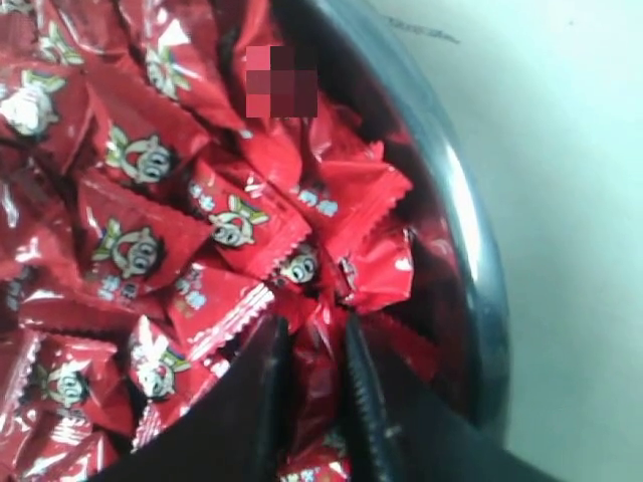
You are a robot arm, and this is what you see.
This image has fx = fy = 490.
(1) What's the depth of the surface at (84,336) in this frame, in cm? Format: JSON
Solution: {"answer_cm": 13.8}
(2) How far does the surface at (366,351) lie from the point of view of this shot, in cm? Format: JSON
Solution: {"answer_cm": 9.6}
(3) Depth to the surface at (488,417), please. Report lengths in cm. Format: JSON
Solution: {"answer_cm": 10.5}
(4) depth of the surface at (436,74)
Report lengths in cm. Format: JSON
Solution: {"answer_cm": 13.4}
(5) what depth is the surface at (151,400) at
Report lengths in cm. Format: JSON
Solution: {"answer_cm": 13.3}
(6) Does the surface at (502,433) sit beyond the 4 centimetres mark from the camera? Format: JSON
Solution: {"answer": true}
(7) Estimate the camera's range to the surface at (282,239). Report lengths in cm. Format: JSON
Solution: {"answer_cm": 12.3}
